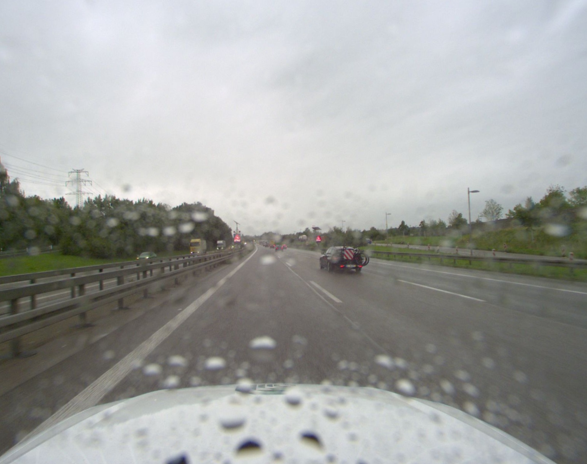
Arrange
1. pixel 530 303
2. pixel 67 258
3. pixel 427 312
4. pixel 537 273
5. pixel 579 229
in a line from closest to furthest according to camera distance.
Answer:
1. pixel 427 312
2. pixel 530 303
3. pixel 537 273
4. pixel 579 229
5. pixel 67 258

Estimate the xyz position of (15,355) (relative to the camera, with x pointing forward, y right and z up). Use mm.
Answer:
(4907, -3993, -1745)

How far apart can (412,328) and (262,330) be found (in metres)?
2.72

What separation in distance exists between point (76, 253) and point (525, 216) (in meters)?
63.1

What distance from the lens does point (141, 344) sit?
5.64 meters

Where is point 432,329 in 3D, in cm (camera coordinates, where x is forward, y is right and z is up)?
(686, 244, -172)

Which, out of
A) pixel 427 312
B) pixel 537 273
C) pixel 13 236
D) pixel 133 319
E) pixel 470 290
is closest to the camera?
pixel 133 319

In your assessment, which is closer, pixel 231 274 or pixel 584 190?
pixel 231 274

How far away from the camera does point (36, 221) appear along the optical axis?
7106cm

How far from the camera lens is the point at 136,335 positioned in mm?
6197

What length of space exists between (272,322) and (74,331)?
3770 mm

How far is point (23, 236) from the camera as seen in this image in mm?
69243

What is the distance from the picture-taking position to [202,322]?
738 centimetres

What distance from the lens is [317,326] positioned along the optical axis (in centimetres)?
698

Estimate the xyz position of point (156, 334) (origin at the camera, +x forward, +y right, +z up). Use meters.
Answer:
(6.34, -2.45, -1.80)

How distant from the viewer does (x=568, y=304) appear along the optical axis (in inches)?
385

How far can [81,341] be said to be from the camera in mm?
5868

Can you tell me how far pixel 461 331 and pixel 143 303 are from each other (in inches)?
310

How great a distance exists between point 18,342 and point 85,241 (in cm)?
5952

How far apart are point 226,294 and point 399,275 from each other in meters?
9.61

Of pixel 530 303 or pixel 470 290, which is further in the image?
pixel 470 290

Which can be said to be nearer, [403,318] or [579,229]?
[403,318]

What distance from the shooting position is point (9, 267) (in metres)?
39.2
